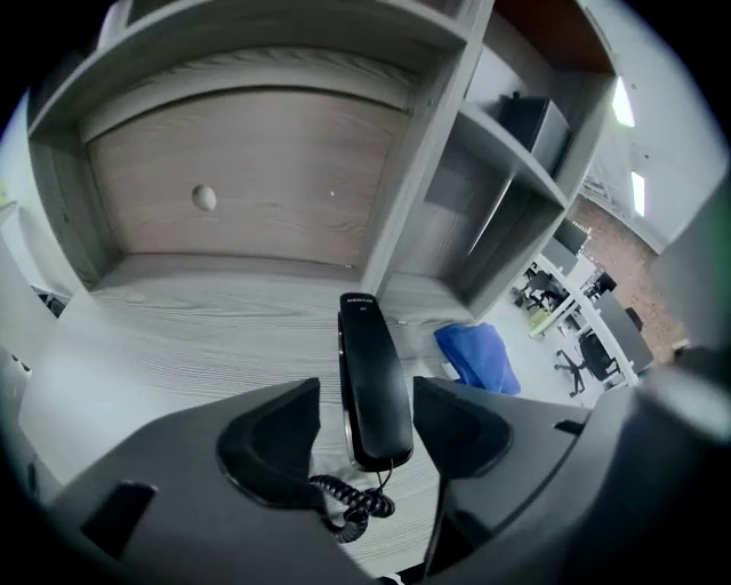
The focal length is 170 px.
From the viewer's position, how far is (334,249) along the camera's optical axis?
1.054 feet

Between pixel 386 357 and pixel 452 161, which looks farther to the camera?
pixel 452 161

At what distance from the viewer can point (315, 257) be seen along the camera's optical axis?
32.6cm

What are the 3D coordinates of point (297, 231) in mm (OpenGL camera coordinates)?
(-120, 111, -284)

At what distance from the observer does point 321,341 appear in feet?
0.717

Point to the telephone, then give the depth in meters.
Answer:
[371,384], 0.136 meters

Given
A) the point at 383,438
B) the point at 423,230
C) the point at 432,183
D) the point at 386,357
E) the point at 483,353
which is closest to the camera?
the point at 383,438

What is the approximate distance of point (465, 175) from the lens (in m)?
0.249

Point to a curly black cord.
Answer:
(350, 503)

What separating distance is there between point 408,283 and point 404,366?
0.616ft

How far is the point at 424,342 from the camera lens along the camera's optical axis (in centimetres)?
25.9

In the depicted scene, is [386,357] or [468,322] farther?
[468,322]

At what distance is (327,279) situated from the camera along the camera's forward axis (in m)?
0.305

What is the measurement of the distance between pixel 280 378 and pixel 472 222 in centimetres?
43.3

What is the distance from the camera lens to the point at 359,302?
0.686ft

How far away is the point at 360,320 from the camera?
0.188 meters

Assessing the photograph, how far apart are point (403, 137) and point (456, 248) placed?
26.9 centimetres

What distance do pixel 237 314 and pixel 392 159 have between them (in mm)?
302

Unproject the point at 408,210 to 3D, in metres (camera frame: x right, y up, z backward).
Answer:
(0.043, 0.083, -0.160)
